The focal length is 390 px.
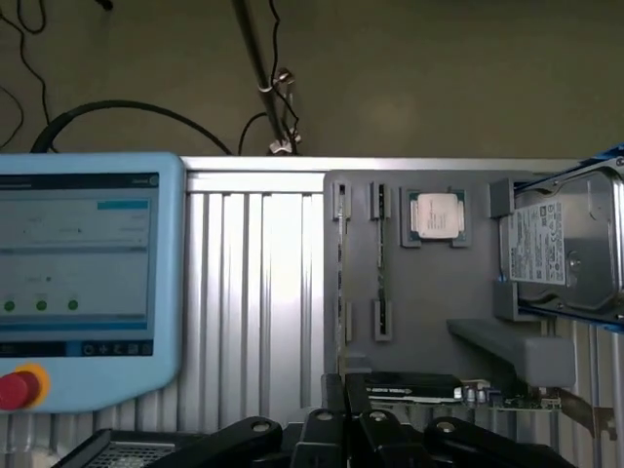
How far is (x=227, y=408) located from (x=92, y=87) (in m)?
1.297

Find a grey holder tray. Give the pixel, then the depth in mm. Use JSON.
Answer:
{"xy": [429, 293], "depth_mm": 365}

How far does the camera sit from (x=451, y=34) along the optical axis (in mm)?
1301

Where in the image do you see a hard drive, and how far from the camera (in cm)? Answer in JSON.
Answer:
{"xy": [565, 245], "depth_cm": 26.8}

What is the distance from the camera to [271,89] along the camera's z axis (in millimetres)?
570

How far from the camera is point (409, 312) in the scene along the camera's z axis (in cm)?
36.4

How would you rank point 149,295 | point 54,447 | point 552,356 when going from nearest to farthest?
1. point 552,356
2. point 149,295
3. point 54,447

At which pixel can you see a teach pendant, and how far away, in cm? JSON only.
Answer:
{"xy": [77, 263], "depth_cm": 34.2}

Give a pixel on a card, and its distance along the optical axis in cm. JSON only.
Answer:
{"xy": [418, 388], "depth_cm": 28.8}

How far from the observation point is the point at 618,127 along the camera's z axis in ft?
4.160

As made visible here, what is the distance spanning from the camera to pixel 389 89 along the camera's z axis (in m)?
1.282

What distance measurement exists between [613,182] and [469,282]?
16.1 cm

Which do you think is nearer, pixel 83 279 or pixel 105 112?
pixel 83 279

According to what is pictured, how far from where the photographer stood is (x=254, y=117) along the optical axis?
124.9 centimetres

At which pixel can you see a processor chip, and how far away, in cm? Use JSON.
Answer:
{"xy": [435, 214], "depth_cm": 35.6}

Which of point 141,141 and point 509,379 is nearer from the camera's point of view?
point 509,379

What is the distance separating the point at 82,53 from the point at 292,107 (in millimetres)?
735

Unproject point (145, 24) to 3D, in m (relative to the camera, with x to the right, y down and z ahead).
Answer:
(-0.562, -0.726, 1.290)

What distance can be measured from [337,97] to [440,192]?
3.305 feet

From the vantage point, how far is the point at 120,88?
1269 millimetres

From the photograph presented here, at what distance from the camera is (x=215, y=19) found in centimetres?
129.8

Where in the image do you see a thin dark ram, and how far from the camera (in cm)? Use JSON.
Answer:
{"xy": [339, 263], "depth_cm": 36.5}

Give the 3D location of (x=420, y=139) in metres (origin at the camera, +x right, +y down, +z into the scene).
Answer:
(0.361, -0.326, 1.264)
